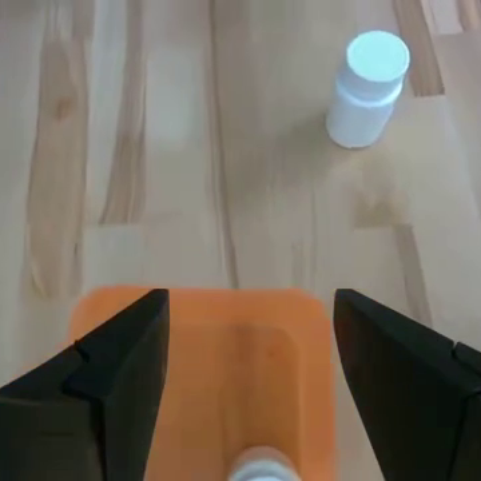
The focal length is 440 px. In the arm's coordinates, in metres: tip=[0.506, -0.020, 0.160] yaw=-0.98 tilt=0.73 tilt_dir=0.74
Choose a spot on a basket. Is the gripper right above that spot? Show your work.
Basket: pixel (195, 333)
Where the gripper would land: (274, 368)
Gap right in the image ≈ -0.048 m
Gap up in the image ≈ 0.021 m
Image right, in the arm's axes = (cos(yaw), sin(yaw)) = (cos(-0.98), sin(-0.98)) = (0.557, -0.830)
Image up, in the arm's axes = (-sin(yaw), cos(yaw)) = (0.830, 0.557)
Move = gap right × image right + gap up × image up = -0.048 × (0.557, -0.830) + 0.021 × (0.830, 0.557) = (-0.009, 0.052) m
Target = tip + move = (0.506, -0.020) + (-0.009, 0.052) = (0.497, 0.032) m
Length of the move = √((-0.009)² + 0.052²) = 0.053 m
Lined up (within 0.02 m)? 0.053 ≥ 0.02, so no
